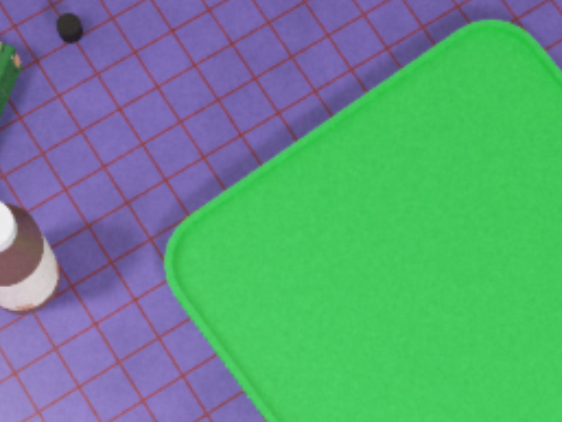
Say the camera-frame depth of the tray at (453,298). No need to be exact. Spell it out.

One hundred seven centimetres

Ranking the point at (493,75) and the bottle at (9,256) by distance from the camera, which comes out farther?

The point at (493,75)

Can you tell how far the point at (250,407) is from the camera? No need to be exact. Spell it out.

One hundred five centimetres

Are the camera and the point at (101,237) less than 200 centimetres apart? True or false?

True

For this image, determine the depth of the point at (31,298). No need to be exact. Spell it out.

One hundred four centimetres

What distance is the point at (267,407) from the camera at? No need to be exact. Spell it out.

One hundred five centimetres

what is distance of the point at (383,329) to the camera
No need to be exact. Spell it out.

One hundred seven centimetres

